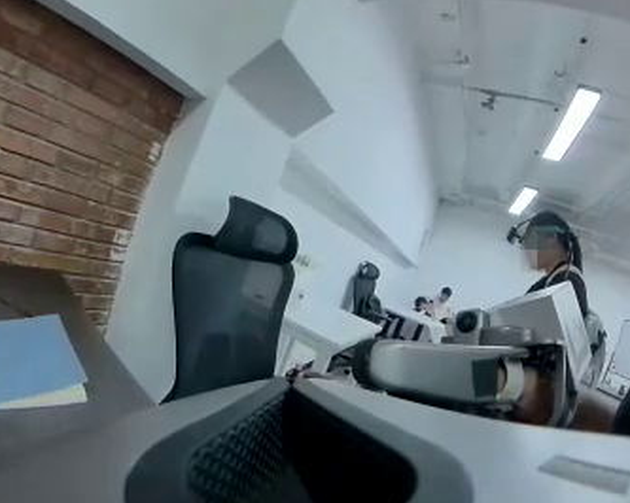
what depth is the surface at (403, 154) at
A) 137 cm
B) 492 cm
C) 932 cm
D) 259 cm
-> D) 259 cm
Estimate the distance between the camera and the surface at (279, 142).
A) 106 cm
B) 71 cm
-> A) 106 cm
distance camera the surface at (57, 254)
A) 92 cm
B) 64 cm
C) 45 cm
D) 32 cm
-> B) 64 cm
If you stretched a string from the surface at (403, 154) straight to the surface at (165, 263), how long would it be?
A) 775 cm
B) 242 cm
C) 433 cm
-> B) 242 cm
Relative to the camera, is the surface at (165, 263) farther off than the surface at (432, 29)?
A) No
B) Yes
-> A) No
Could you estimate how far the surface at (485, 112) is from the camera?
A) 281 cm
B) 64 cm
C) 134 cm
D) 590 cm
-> A) 281 cm
